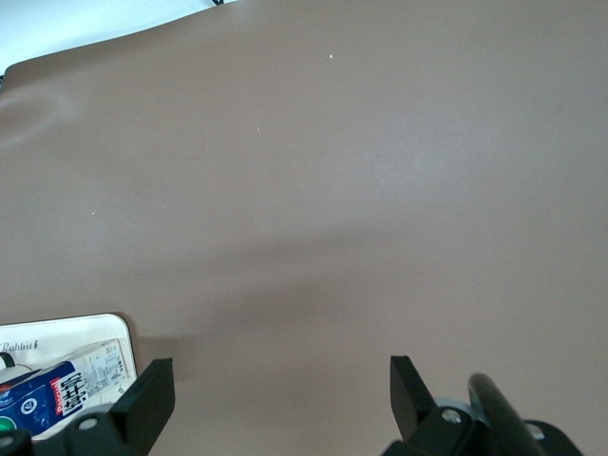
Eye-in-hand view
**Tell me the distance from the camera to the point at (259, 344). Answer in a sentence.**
The distance from the camera to the point at (259, 344) is 61.4 cm.

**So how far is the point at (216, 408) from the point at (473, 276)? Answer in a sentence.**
The actual distance between the point at (216, 408) and the point at (473, 276) is close to 48.4 cm.

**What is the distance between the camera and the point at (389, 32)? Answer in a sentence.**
The distance from the camera to the point at (389, 32) is 54.0 cm.

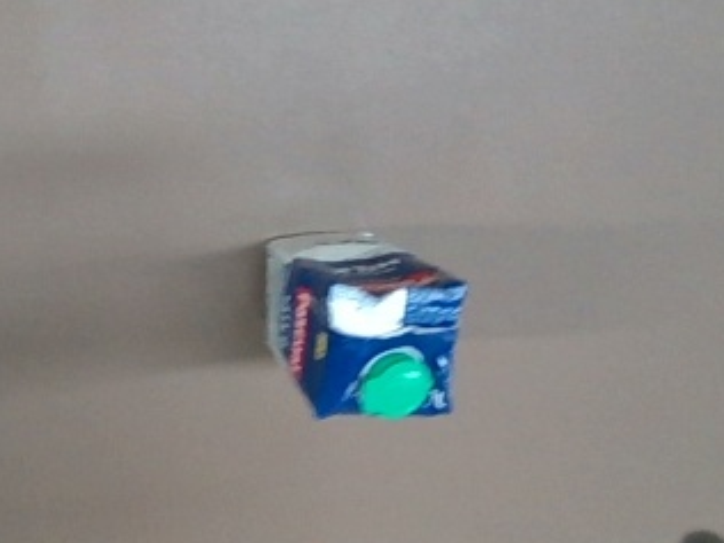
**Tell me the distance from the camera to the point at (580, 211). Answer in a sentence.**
The distance from the camera to the point at (580, 211) is 62.1 cm.

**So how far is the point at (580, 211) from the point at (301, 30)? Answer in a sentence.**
The actual distance between the point at (580, 211) and the point at (301, 30) is close to 22.6 cm.

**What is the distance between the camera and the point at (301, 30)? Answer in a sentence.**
The distance from the camera to the point at (301, 30) is 56.2 cm.

